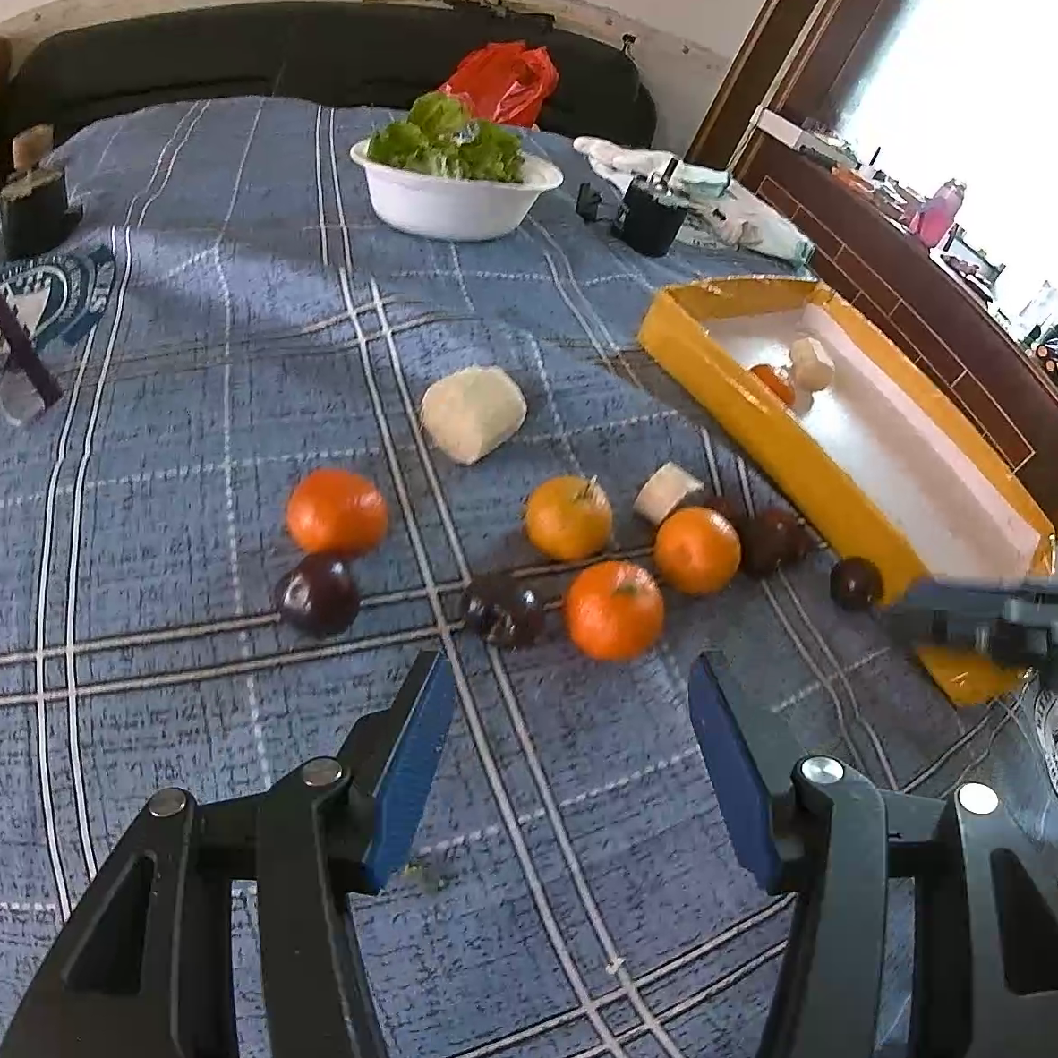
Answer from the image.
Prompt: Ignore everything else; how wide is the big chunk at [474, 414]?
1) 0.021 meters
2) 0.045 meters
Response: 2

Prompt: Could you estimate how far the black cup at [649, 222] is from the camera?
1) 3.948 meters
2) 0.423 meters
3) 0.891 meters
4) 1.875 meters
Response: 2

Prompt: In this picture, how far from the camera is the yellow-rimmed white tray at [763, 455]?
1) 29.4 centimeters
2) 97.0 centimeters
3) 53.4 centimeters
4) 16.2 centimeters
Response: 1

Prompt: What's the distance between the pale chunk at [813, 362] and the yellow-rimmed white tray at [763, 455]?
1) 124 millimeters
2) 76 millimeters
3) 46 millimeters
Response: 1

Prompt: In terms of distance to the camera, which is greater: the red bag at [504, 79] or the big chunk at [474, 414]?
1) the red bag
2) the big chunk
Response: 1

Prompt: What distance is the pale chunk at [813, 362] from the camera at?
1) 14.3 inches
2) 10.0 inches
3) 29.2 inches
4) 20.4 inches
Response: 1

